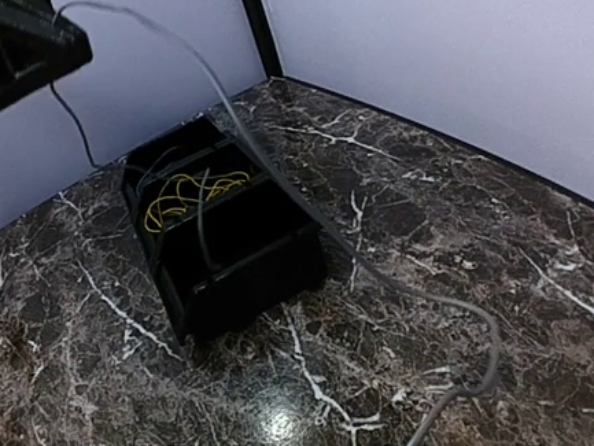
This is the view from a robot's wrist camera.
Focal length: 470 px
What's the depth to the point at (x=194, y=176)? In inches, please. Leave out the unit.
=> 23.9
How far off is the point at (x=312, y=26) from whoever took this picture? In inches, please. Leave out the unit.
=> 32.7
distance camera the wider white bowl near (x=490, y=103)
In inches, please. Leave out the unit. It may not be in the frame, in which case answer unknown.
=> unknown
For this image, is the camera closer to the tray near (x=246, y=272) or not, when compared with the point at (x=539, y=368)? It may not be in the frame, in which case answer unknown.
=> nope
